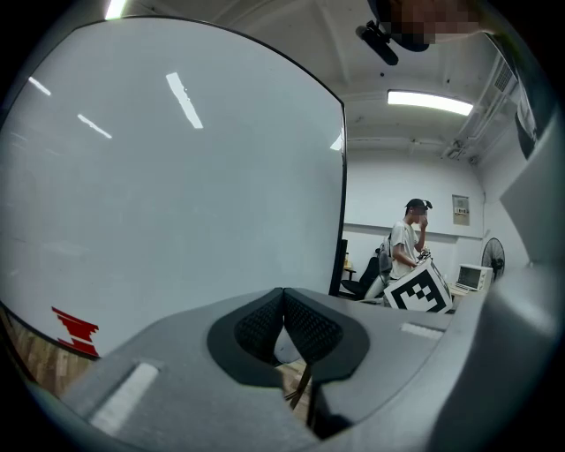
- I want to know how far the point at (327, 259) is from the camera.
A: 0.386 m
B: 0.183 m
C: 0.817 m
D: 1.729 m
- A
- Between the point at (213, 132) and the point at (334, 169), what's closest to the camera?
A: the point at (334, 169)
B: the point at (213, 132)
- B
- I'd like the distance from the camera to the point at (296, 261).
A: 0.154 m
B: 0.316 m
- B
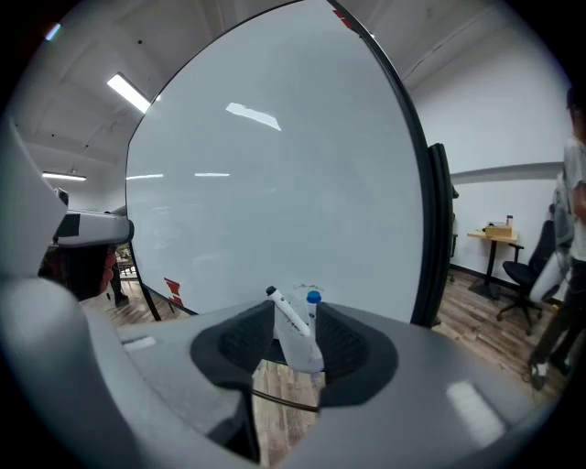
- I want to know how far the point at (346, 173) is from the camera.
A: 0.167 m
B: 0.089 m
C: 0.314 m
- A
- Between the point at (407, 151) and the point at (233, 198), what's closest to the camera?
A: the point at (407, 151)
B: the point at (233, 198)
- A
- I'd like the distance from the camera to the point at (335, 204).
A: 0.263 m
B: 0.179 m
- B
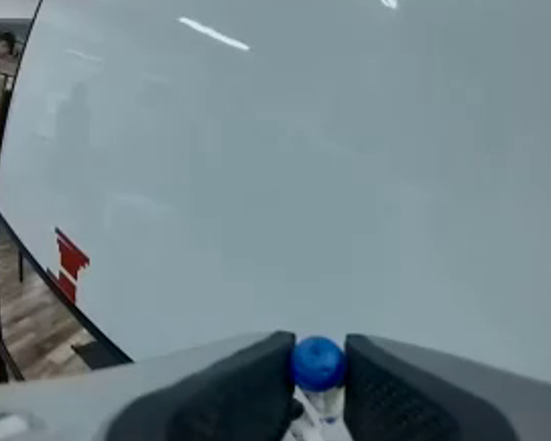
- I want to know how far the point at (430, 271) is from the camera.
A: 0.211 m
B: 0.141 m
- A
- Between the point at (181, 374) and the point at (173, 309), what's closest to the camera?
A: the point at (173, 309)
B: the point at (181, 374)
- B
- I'd like the distance from the camera to the point at (488, 120).
A: 0.181 m
B: 0.320 m
C: 0.565 m
D: 0.102 m
- A
